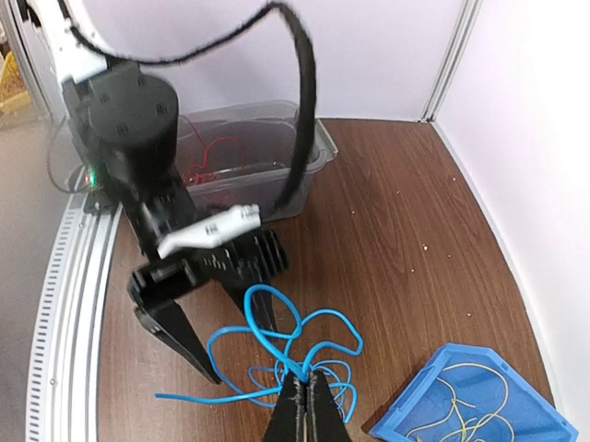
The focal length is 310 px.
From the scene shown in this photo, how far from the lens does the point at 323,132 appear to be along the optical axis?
0.486 metres

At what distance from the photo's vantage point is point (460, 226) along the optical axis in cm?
54.6

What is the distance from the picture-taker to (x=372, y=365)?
38.8 cm

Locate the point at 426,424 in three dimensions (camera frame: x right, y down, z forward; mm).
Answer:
(171, 277, 334)

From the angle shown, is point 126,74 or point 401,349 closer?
point 126,74

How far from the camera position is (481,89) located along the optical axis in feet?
1.883

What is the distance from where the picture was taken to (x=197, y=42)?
0.556m

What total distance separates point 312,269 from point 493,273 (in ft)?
1.100

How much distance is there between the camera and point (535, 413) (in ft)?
0.869

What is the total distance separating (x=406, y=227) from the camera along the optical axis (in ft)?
1.747

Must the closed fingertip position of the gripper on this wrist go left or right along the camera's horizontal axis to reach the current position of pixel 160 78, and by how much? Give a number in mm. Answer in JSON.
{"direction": "left", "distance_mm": 90}

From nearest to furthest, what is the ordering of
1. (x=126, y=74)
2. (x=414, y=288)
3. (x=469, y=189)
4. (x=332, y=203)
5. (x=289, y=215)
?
(x=126, y=74), (x=414, y=288), (x=289, y=215), (x=332, y=203), (x=469, y=189)

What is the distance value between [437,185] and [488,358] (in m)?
0.394

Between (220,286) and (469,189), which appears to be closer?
(220,286)

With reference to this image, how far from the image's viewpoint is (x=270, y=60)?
61.9 cm

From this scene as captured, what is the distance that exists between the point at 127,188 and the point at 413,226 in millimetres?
467

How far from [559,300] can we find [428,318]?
0.846ft

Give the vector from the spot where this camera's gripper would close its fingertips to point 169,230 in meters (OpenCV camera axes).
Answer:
(-0.096, -0.046, 0.121)

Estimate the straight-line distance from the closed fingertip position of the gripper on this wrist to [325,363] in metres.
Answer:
0.326

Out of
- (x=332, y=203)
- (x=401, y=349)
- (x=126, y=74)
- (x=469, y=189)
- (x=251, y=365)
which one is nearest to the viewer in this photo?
(x=126, y=74)

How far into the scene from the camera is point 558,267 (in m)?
0.408

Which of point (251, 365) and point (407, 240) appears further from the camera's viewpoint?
point (407, 240)

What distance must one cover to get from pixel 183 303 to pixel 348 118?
21.31 inches

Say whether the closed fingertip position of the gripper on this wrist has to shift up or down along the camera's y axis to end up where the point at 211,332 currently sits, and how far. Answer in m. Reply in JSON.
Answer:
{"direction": "down", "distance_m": 0.100}

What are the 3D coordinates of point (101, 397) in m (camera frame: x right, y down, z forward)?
(-0.266, 0.241, 0.315)

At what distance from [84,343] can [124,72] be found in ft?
1.272

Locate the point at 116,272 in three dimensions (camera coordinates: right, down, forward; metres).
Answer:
(-0.287, 0.083, 0.429)
